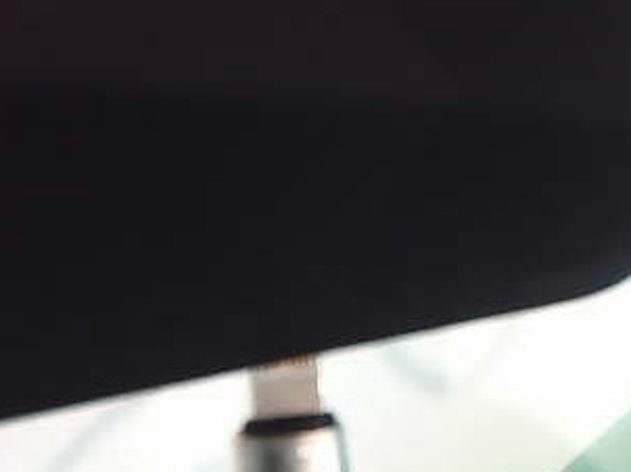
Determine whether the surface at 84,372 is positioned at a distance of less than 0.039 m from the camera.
no
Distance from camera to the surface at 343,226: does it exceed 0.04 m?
yes
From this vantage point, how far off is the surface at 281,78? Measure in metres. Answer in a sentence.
The z-distance from the camera to the surface at 281,78 is 0.076 m.
